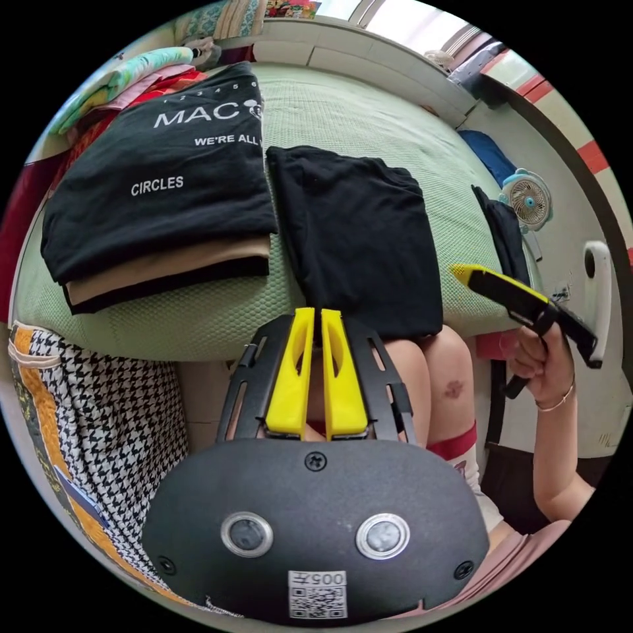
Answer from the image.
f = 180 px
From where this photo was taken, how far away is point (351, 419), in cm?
6.4 cm.
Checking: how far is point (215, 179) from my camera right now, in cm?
13.7 cm.
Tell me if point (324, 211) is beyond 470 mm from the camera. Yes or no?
No.
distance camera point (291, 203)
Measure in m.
0.206 m.
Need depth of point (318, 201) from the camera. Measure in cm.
22.3 cm.
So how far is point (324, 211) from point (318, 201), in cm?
1.8 cm.
